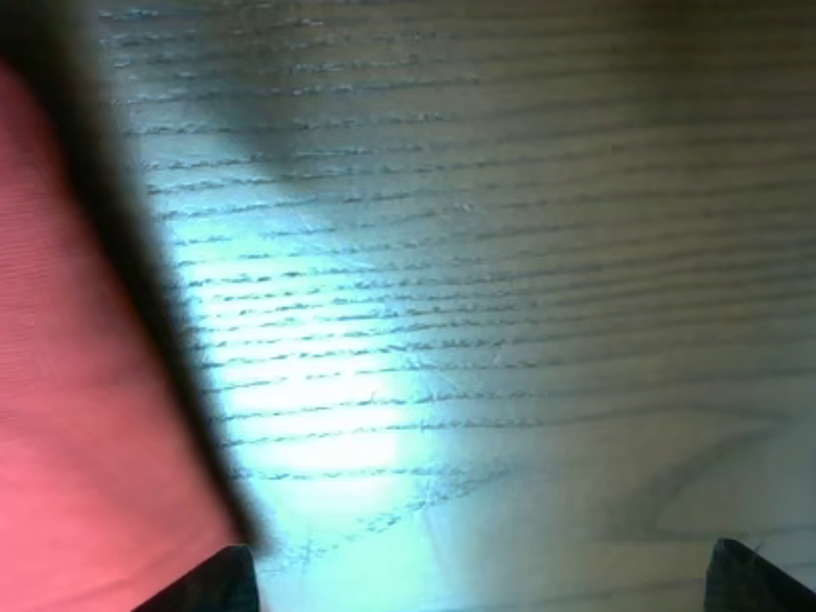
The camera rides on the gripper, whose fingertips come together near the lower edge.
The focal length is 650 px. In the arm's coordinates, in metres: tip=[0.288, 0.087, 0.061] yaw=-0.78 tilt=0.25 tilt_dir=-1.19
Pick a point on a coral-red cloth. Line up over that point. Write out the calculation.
Coral-red cloth: pixel (31, 508)
Going straight down, the gripper lands at: (408, 350)
Offset right in the image ≈ -0.094 m
Offset up in the image ≈ -0.033 m
Image right, in the arm's axes = (cos(yaw), sin(yaw)) = (cos(-0.78), sin(-0.78)) = (0.711, -0.703)
Image up, in the arm's axes = (-sin(yaw), cos(yaw)) = (0.703, 0.711)
Move = offset right × image right + offset up × image up = -0.094 × (0.711, -0.703) + (-0.033) × (0.703, 0.711) = (-0.090, 0.043) m
Target = tip + move = (0.288, 0.087) + (-0.090, 0.043) = (0.198, 0.130) m
Distance to move = √((-0.090)² + 0.043²) = 0.100 m
Lined up before the move (within 0.02 m)? 0.100 ≥ 0.02, so no
